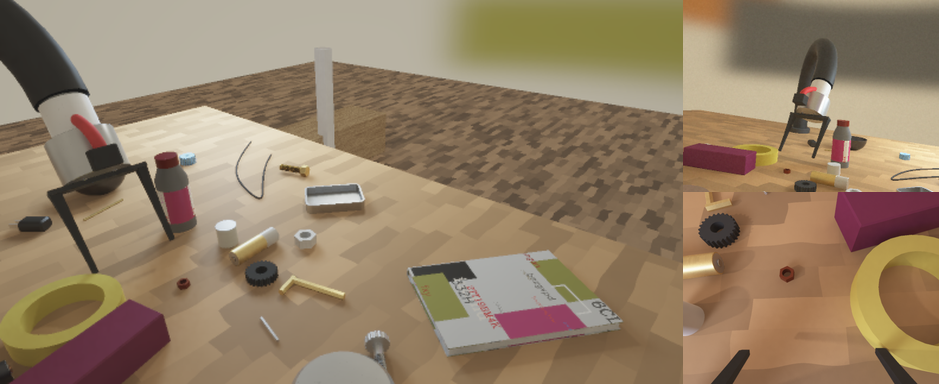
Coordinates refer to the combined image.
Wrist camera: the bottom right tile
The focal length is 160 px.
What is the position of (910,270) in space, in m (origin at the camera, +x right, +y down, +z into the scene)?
(0.097, -0.017, 0.153)

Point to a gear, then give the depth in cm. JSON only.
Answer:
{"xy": [716, 225], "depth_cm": 17.1}

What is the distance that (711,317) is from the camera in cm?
14.0

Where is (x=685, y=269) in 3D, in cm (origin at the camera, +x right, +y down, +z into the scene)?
(-11.0, -1.6, 13.8)

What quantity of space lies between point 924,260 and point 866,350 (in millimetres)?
97

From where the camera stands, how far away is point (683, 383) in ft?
0.40

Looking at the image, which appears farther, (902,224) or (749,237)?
(749,237)

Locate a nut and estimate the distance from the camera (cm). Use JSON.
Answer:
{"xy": [785, 270], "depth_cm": 15.2}

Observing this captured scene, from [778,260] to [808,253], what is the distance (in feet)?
0.10

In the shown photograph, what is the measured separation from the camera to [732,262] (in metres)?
0.16

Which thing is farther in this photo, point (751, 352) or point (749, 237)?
point (749, 237)

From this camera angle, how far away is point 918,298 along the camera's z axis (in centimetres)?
14.2

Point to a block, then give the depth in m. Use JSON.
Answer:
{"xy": [889, 212], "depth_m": 0.131}

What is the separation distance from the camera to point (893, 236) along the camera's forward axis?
6.14 inches

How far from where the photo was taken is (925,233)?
16.8 centimetres

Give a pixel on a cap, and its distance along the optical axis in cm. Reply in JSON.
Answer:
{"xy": [687, 317], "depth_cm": 12.1}

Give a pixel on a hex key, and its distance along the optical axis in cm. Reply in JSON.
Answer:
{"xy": [716, 205], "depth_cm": 18.1}

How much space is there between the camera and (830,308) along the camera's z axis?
0.14 m

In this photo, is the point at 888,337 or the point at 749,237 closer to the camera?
the point at 888,337

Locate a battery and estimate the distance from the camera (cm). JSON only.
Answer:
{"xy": [697, 266], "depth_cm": 13.8}

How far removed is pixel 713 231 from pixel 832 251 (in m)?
0.13

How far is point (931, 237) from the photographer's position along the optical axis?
0.14m

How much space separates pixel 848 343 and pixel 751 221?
6.49 inches
